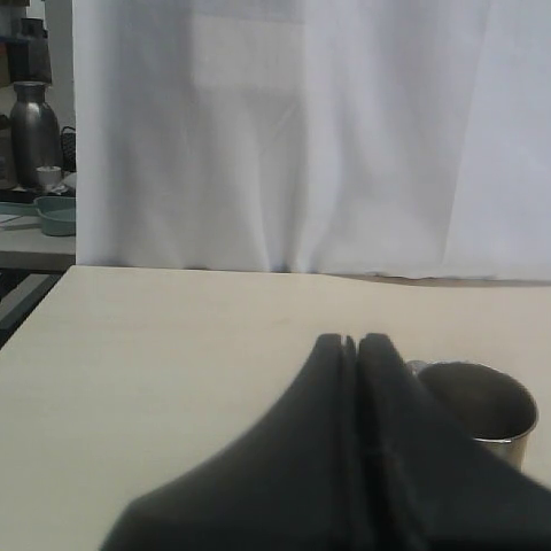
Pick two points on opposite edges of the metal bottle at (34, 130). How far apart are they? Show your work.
Actual span ≈ 15.5 cm
Endpoints: (30, 82), (38, 166)
Span in the image = √((38 − 30)² + (166 − 82)²) = 84 px
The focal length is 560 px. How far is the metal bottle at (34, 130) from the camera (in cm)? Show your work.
Depth = focal length × actual span / span in the image = 560 × 15.5 / 84 = 103.3 cm
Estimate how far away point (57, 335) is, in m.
0.55
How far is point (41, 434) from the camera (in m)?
0.42
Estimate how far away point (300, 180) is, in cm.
67.9
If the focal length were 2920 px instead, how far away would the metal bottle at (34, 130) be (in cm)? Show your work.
Depth = focal length × actual span / span in the image = 2920 × 15.5 / 84 = 538.8 cm
